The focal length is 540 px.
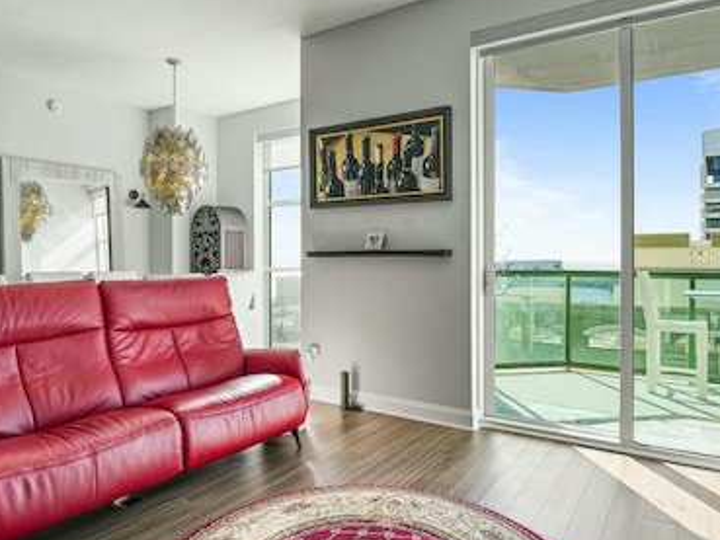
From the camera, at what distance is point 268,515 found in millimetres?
2363

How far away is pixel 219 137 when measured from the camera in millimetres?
6649

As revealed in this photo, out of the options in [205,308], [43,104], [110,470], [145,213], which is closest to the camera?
[110,470]

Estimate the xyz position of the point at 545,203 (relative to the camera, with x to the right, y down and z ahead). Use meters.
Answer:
(1.17, -0.42, 3.42)

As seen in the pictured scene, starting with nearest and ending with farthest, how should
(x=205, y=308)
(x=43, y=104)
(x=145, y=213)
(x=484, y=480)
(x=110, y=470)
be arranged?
(x=110, y=470) → (x=484, y=480) → (x=205, y=308) → (x=43, y=104) → (x=145, y=213)

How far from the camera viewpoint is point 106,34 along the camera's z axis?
4.24m

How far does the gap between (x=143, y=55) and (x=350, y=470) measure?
3.91 metres

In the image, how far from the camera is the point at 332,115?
4189mm

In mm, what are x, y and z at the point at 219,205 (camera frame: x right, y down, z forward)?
(-1680, -777, 6501)

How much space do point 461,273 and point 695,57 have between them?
1.78m

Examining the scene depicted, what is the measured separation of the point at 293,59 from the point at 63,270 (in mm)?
3160

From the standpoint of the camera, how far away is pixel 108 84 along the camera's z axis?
18.0 feet

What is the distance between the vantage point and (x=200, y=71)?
504 centimetres

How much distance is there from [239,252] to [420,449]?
3690mm

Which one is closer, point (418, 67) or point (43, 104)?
point (418, 67)

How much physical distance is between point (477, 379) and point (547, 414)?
478 mm

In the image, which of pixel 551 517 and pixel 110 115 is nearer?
pixel 551 517

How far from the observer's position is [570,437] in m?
3.29

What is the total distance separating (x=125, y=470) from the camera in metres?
2.29

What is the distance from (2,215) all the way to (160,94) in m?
1.97

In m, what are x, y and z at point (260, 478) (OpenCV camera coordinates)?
(-0.51, 1.06, 2.80)

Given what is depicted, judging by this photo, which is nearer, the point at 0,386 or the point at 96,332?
the point at 0,386

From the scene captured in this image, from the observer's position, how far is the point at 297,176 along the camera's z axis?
598cm
